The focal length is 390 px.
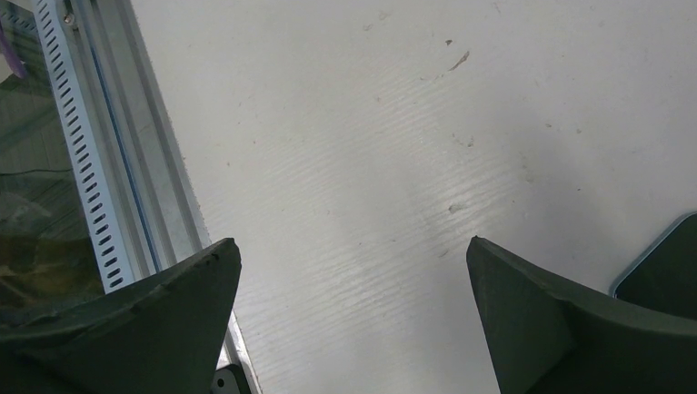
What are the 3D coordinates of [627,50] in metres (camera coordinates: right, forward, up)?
(0.168, 0.230, 0.088)

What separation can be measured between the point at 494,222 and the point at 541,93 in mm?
88

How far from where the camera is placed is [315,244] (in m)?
0.29

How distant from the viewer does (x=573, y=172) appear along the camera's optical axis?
236 mm

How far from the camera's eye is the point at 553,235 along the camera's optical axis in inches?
9.34

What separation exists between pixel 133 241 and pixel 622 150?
0.39 metres

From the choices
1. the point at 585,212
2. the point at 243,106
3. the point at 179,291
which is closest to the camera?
the point at 179,291

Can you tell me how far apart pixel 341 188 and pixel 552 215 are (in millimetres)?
142

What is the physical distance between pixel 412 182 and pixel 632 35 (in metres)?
0.16

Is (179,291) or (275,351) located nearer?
(179,291)

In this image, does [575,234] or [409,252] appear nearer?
[575,234]

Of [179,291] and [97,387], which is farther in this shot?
[179,291]

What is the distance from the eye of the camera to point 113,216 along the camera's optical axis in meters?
0.37

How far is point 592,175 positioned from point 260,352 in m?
0.26

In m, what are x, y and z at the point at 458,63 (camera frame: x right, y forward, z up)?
(0.075, 0.265, 0.091)

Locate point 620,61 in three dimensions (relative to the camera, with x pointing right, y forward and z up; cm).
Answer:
(16.4, 23.1, 8.2)

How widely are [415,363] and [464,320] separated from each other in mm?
45

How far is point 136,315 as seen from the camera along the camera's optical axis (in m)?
0.08

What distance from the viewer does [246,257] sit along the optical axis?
1.030 feet

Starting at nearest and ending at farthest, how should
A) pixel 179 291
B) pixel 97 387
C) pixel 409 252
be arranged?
pixel 97 387 → pixel 179 291 → pixel 409 252

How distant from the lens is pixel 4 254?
29.11 inches

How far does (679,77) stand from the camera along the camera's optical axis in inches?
8.66

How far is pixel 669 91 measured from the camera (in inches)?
8.72
